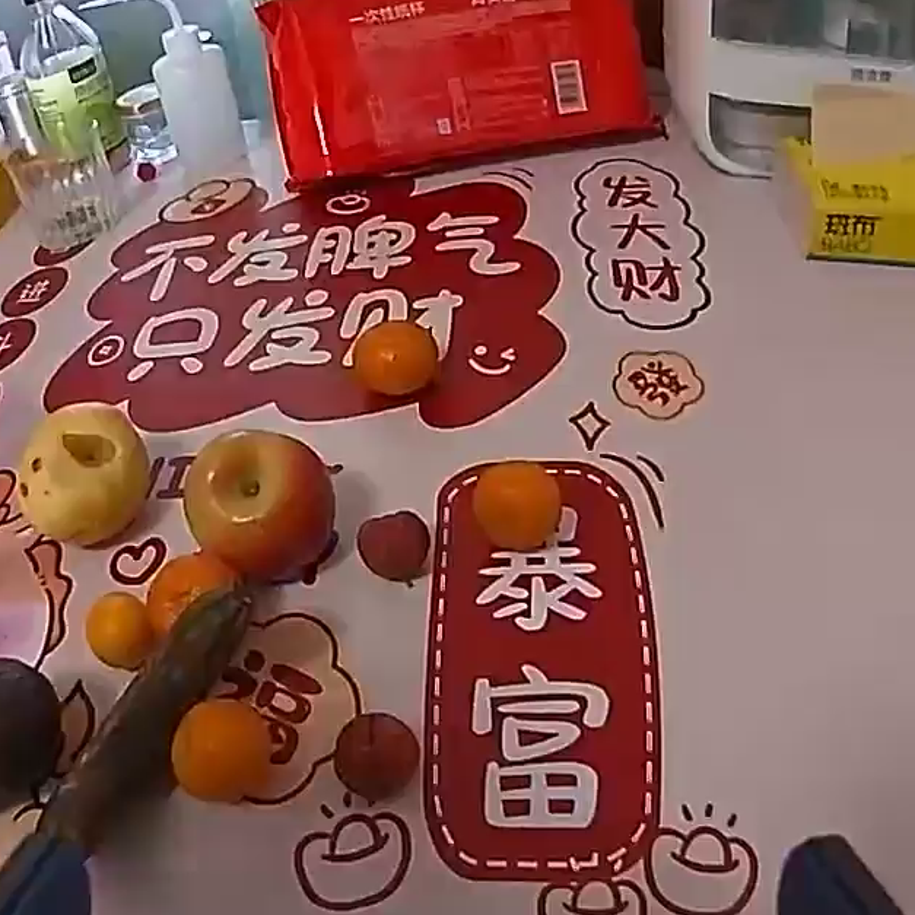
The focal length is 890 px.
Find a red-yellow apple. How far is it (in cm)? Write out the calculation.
Location: (256, 492)
Opposite edges: (184, 505), (333, 505)
Apparent span = 333 - 184 = 149 px
Physical span ≈ 6.6 cm
Depth = focal length · physical span / apparent span = 890 · 6.6 / 149 = 39.4 cm
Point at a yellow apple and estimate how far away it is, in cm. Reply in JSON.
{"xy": [85, 460], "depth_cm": 41.8}
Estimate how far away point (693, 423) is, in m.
0.444
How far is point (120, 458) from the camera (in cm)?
41.4
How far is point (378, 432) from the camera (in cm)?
46.4
